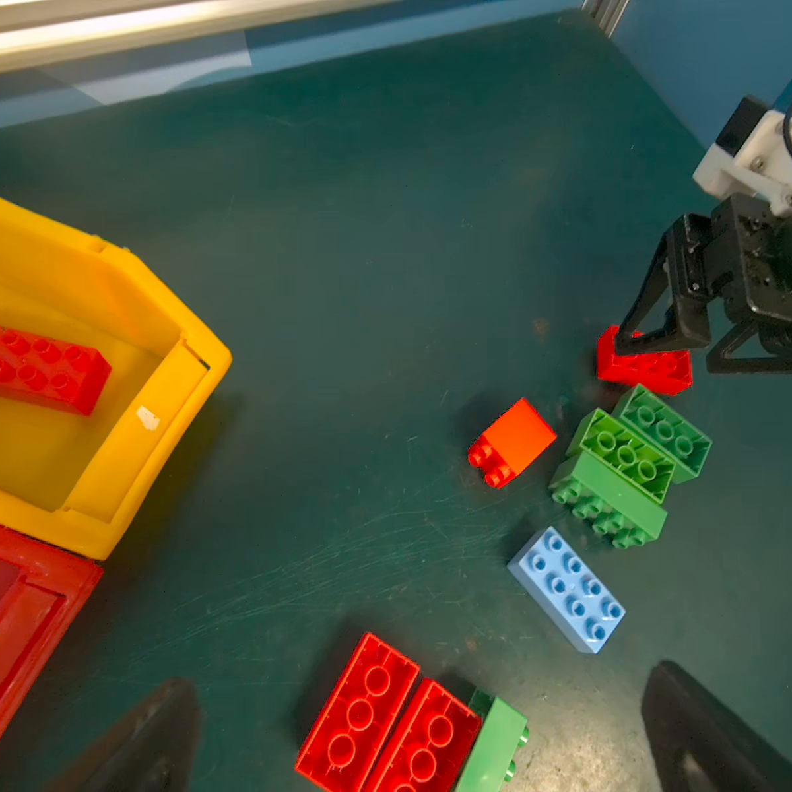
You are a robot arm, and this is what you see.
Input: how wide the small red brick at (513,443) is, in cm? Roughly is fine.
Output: roughly 3 cm
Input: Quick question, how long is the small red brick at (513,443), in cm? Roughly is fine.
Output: Looks like 5 cm.
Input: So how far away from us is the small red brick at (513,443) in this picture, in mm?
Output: It's 263 mm away.
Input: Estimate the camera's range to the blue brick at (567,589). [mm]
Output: I'd estimate 255 mm.
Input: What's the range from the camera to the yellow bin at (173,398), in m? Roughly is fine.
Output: I'd say 0.22 m.
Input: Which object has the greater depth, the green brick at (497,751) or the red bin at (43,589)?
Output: The more distant is the green brick.
